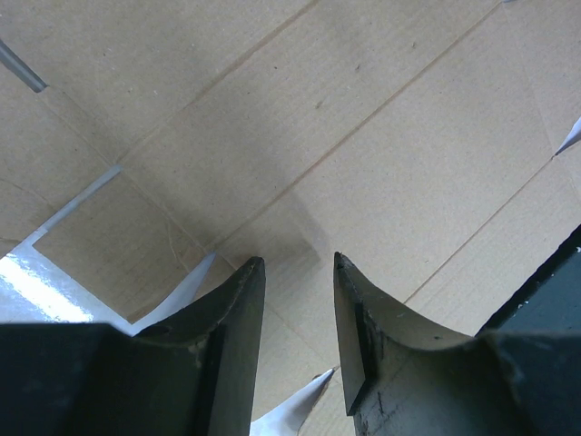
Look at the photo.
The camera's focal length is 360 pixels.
Please compute the straight-line distance between point x=292, y=369 and point x=401, y=88. [m] Tell me briefly.
I get 0.140 meters.
Please compute the straight-line distance between point x=344, y=281 and point x=29, y=280. [m] Tell me briefly.
I get 0.109 meters.
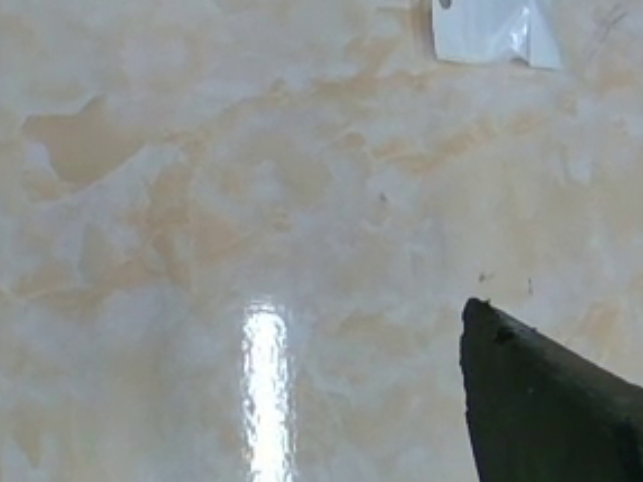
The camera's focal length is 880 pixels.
Please compute the straight-line distance between point x=196, y=458 and point x=621, y=151. [m] Tell me briefly.
I get 0.233 meters.
Please compute the straight-line distance between point x=211, y=211 and point x=254, y=290. [m] Tell me briefly.
I get 0.033 meters.
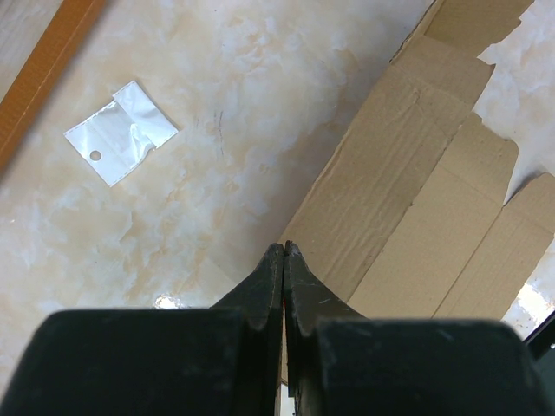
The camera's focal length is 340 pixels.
Please compute the straight-line distance between point x=51, y=171 and point x=519, y=191. [m] Tell me briefly.
I get 0.378 meters.
Please compute the straight-line distance between point x=122, y=269 and point x=288, y=81. [m] Tell me briefly.
I get 0.200 meters.
